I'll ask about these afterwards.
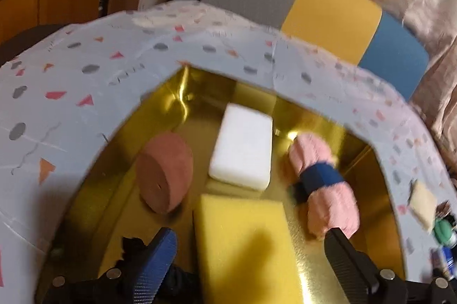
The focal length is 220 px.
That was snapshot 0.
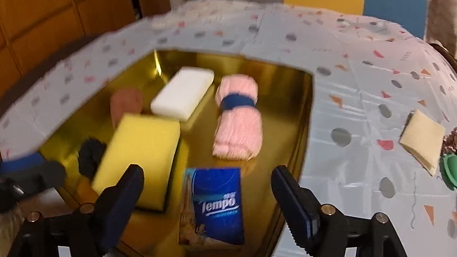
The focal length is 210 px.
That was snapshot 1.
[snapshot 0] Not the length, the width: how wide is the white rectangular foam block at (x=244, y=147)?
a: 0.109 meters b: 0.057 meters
b: 0.057 meters
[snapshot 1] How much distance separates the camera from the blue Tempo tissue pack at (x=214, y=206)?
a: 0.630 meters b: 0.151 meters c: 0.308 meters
b: 0.151 meters
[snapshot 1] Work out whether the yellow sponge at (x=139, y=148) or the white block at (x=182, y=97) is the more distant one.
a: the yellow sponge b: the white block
b: the white block
